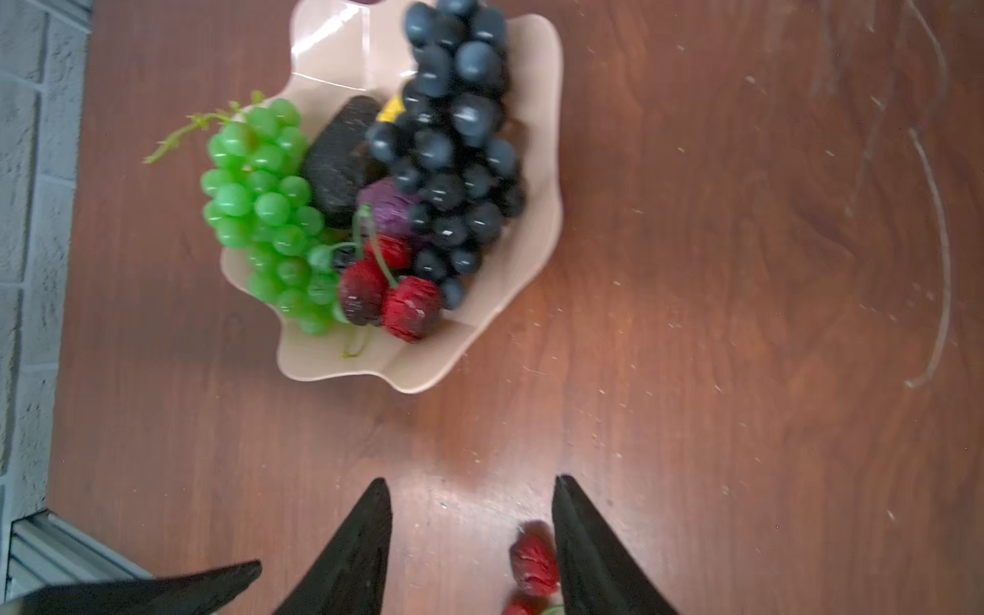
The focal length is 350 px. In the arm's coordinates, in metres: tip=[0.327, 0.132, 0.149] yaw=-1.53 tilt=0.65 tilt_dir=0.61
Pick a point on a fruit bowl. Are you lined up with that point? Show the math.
Fruit bowl: pixel (350, 49)
Spot straight below the gripper: (551, 395)
Gap right in the image ≈ -0.131 m
Gap up in the image ≈ 0.231 m
Image right, in the arm's axes = (cos(yaw), sin(yaw)) = (cos(-1.53), sin(-1.53)) = (0.041, -0.999)
Image up, in the arm's axes = (-sin(yaw), cos(yaw)) = (0.999, 0.041)
Move = gap right × image right + gap up × image up = -0.131 × (0.041, -0.999) + 0.231 × (0.999, 0.041) = (0.225, 0.140) m
Goal = tip + move = (0.327, 0.132) + (0.225, 0.140) = (0.552, 0.272) m
Length of the move = √(0.225² + 0.140²) = 0.265 m
Lined up (within 0.02 m)? 0.265 ≥ 0.02, so no
